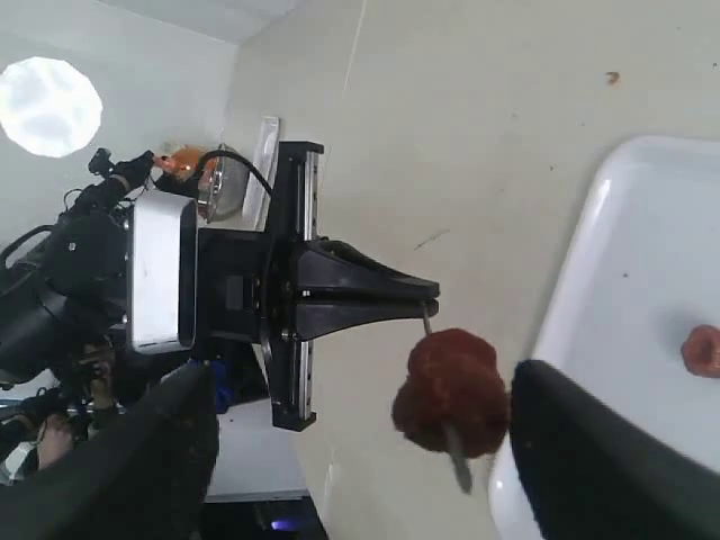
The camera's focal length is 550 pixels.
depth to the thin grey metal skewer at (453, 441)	0.115 metres.
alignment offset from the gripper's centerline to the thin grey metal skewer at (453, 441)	Right 0.018 metres / down 0.004 metres.
